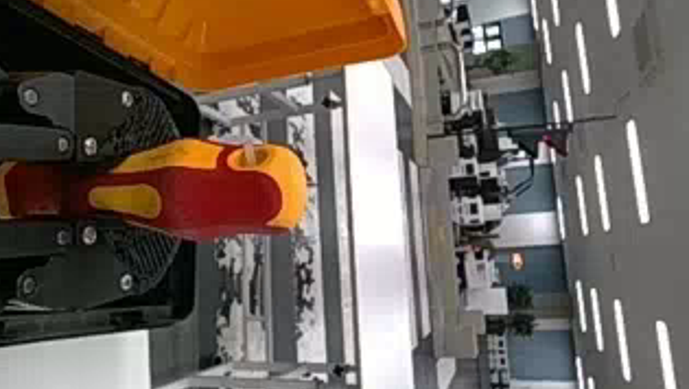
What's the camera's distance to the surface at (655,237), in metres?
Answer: 5.51
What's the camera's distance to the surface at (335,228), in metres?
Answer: 3.27
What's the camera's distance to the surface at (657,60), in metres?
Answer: 4.83
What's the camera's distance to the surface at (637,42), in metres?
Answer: 5.36
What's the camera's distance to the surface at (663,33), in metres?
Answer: 4.60
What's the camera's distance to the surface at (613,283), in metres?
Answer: 7.87
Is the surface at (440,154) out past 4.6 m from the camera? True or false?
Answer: true
